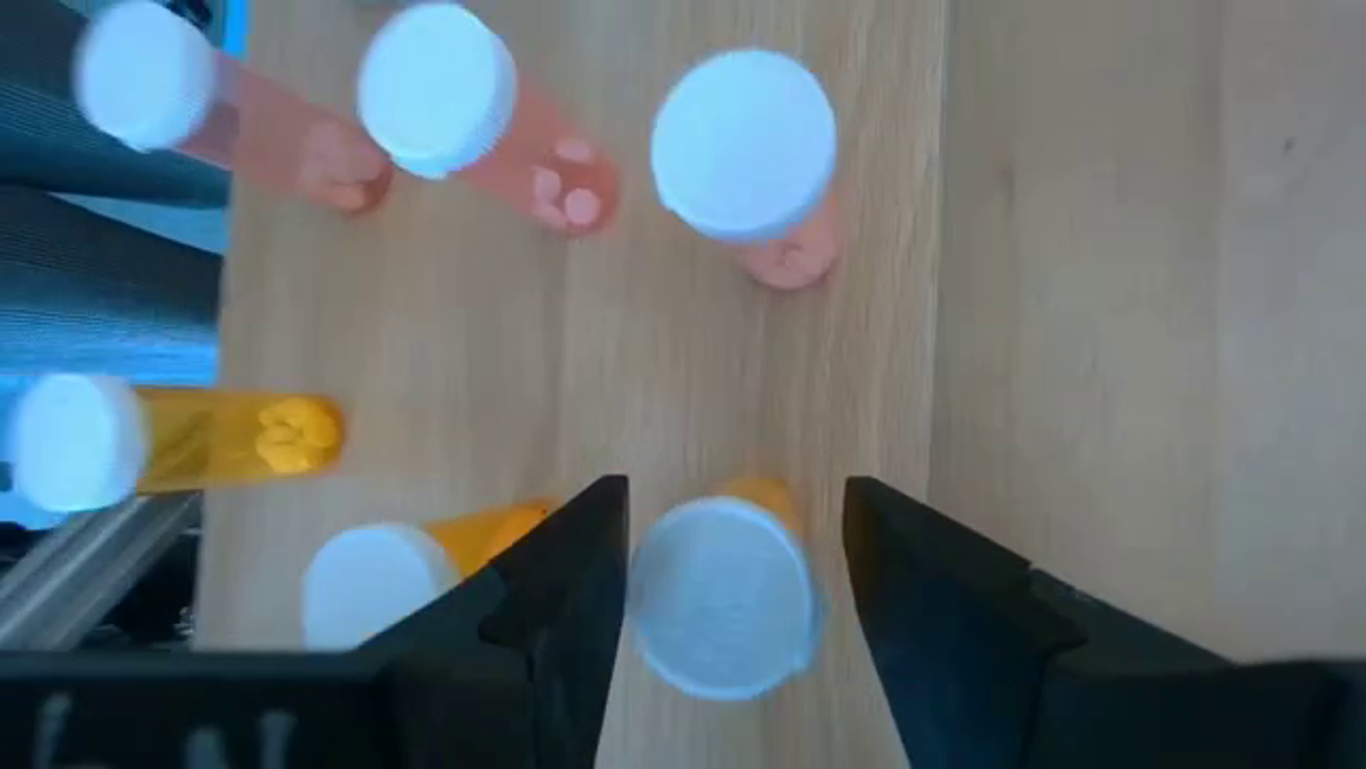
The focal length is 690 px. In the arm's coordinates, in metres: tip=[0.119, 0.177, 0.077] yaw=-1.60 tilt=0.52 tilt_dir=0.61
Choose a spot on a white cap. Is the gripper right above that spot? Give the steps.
White cap: at (144, 71)
Where the gripper would land: (748, 493)
Offset right in the image ≈ -0.112 m
Offset up in the image ≈ 0.076 m
Image right, in the arm's axes = (cos(yaw), sin(yaw)) = (cos(-1.60), sin(-1.60)) = (-0.029, -1.000)
Image up, in the arm's axes = (-sin(yaw), cos(yaw)) = (1.000, -0.029)
Move = offset right × image right + offset up × image up = -0.112 × (-0.029, -1.000) + 0.076 × (1.000, -0.029) = (0.079, 0.110) m
Goal = tip + move = (0.119, 0.177) + (0.079, 0.110) = (0.198, 0.287) m
Length of the move = √(0.079² + 0.110²) = 0.135 m
Lined up (within 0.02 m)? 0.135 ≥ 0.02, so no
